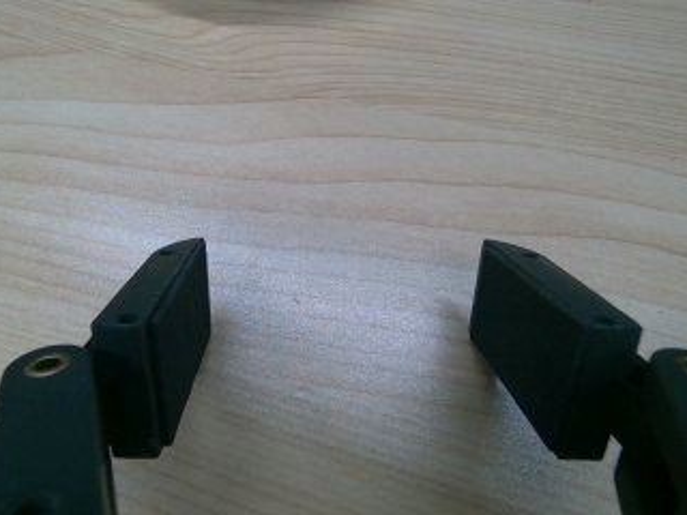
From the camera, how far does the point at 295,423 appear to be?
9.7 centimetres

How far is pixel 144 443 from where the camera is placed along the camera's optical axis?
0.213ft

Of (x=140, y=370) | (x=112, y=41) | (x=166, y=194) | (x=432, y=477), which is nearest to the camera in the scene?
(x=140, y=370)

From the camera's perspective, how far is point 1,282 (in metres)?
0.11

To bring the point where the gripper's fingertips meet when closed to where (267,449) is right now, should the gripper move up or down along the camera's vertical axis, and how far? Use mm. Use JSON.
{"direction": "down", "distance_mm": 33}

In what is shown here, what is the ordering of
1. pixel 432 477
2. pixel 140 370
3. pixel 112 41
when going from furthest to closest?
pixel 112 41
pixel 432 477
pixel 140 370

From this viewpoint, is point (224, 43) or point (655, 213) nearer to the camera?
point (655, 213)

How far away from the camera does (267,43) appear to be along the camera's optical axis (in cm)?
15.3

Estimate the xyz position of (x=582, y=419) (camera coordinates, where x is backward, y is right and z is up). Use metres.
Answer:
(-0.070, 0.034, -0.023)

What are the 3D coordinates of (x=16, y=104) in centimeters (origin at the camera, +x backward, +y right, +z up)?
(-13.4, -10.0, 4.7)

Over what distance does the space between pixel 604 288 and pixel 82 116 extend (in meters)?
0.15

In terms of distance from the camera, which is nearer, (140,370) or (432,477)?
(140,370)

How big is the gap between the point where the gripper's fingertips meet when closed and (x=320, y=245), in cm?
1.2

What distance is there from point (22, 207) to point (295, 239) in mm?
74

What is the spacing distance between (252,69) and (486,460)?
0.416 feet

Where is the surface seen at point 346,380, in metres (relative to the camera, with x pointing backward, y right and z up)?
(-0.103, 0.000, -0.027)

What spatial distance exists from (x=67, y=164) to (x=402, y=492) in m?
0.12

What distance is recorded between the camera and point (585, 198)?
132mm

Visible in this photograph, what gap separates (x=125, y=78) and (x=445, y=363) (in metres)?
0.13

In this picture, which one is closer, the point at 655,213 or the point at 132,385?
the point at 132,385

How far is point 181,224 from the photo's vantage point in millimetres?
118

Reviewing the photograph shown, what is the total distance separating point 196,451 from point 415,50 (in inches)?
5.37

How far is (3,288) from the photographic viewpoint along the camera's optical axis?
10.6 cm

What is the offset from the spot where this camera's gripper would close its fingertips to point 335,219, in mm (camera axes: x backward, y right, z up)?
(-9, -1, 16)

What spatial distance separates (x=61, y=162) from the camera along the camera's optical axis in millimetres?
125

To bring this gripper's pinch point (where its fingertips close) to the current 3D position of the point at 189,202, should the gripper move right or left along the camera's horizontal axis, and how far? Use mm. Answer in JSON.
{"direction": "left", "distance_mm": 40}

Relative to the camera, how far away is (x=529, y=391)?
0.254 ft
